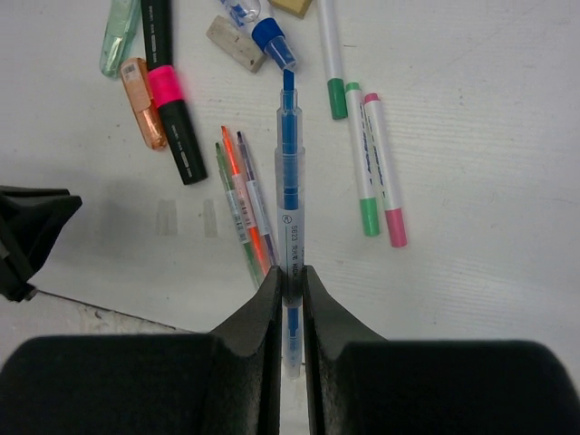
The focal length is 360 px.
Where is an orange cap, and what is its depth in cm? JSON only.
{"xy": [143, 112], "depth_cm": 32.3}
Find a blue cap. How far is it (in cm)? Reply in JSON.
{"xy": [273, 43], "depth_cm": 27.6}
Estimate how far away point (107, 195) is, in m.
0.354
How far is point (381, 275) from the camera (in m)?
0.294
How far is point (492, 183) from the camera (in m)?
0.267
